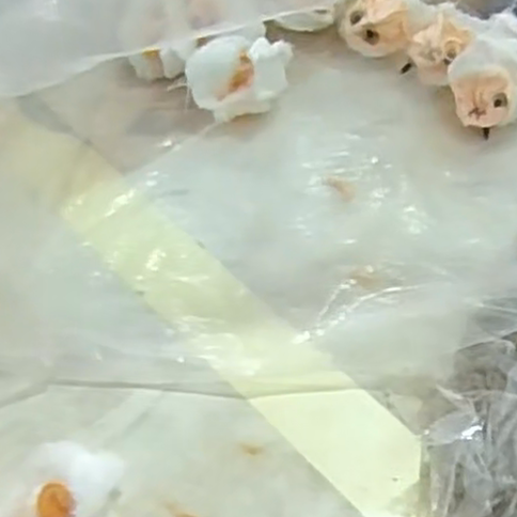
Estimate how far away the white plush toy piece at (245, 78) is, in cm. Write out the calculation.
Edge pixels: (185, 76), (286, 76)
Physical span ≈ 6.1 cm
Span in the image = 286 - 185 = 101 px
Focal length ≈ 780 px
Distance from the camera = focal length × physical span / span in the image = 780 × 6.1 / 101 = 47.1 cm
